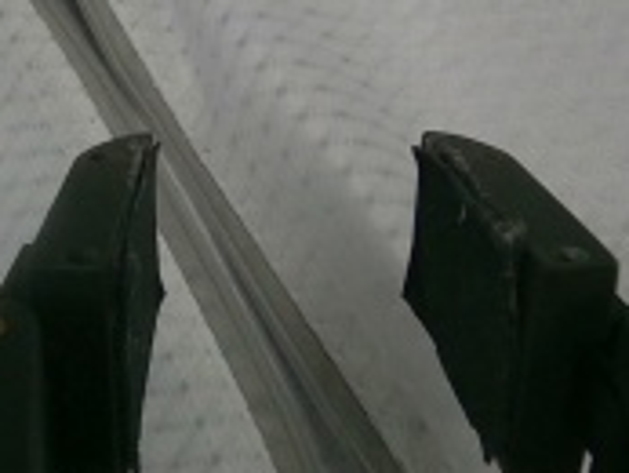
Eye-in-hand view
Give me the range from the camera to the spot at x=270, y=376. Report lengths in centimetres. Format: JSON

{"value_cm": 14.1}

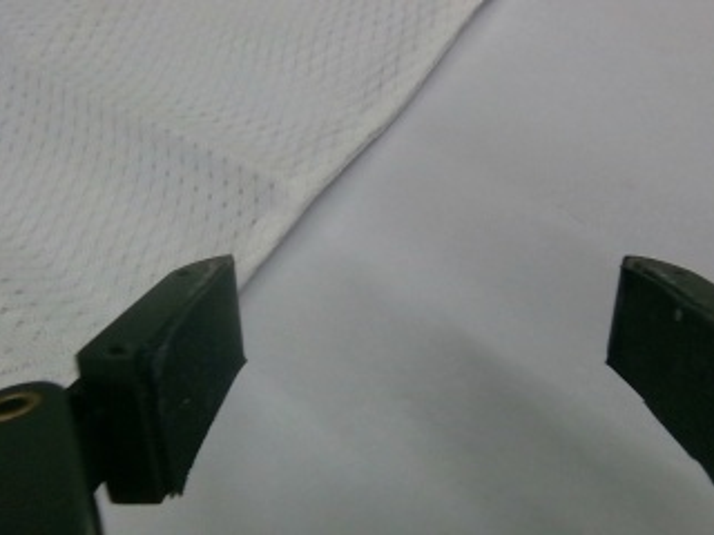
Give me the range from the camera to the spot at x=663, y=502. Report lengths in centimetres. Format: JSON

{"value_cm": 11.4}

